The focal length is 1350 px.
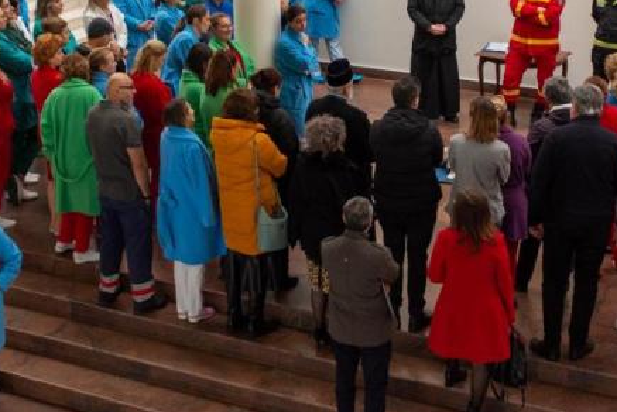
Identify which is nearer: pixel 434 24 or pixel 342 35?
pixel 434 24

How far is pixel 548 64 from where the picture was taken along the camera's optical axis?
1188 cm

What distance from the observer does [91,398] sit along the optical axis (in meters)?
8.57

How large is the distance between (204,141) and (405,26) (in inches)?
222

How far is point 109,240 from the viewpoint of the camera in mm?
8958

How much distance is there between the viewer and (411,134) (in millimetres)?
7837

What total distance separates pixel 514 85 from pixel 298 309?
416 centimetres

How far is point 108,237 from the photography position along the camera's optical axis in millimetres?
8941

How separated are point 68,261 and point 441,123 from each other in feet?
14.3

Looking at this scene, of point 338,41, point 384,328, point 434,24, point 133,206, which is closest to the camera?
point 384,328

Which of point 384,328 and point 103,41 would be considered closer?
point 384,328

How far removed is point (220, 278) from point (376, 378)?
2147mm

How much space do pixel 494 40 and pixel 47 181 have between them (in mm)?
5355

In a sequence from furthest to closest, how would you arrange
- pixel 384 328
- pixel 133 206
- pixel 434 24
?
1. pixel 434 24
2. pixel 133 206
3. pixel 384 328

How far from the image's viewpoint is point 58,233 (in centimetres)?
972

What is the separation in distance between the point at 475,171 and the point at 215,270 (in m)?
2.41

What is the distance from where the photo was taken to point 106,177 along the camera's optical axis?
8.66m

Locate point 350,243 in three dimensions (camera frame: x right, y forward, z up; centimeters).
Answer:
(22, 713, -20)

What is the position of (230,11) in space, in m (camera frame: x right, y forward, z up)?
(-0.71, 12.28, 1.78)

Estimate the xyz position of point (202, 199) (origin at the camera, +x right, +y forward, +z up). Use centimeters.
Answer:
(-66, 841, 4)

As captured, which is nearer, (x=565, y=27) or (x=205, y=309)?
(x=205, y=309)

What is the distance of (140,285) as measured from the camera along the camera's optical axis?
29.5 feet

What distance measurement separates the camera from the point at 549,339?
7.99 metres
